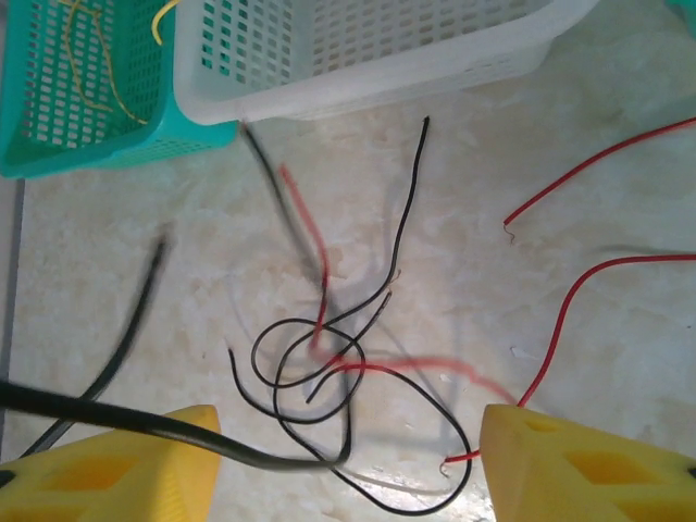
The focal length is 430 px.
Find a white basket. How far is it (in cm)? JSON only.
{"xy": [255, 59], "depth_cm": 33.2}
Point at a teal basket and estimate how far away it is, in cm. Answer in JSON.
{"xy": [51, 135], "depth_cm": 45.0}
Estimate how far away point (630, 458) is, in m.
0.07
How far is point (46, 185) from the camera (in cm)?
58.1
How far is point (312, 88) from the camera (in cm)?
23.5
